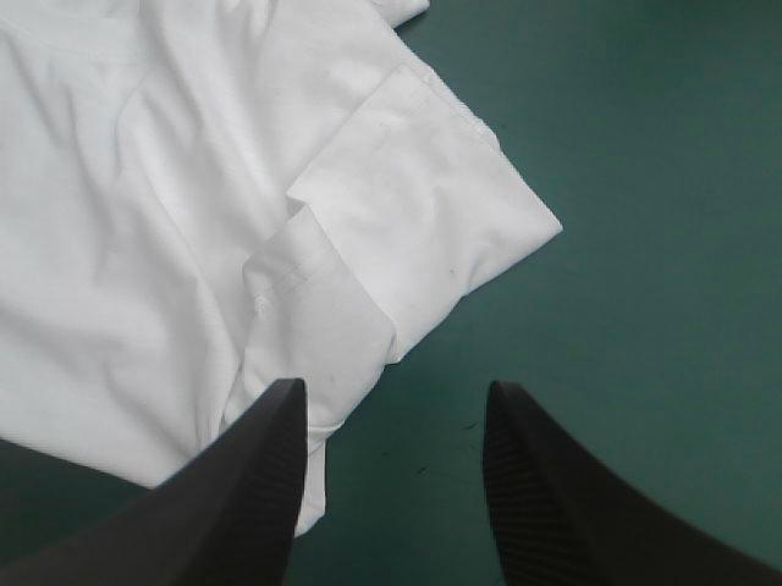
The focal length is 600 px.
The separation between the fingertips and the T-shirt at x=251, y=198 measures 20.6 cm.
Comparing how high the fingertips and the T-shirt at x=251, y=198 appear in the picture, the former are lower.
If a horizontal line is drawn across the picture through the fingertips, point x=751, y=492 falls below it.
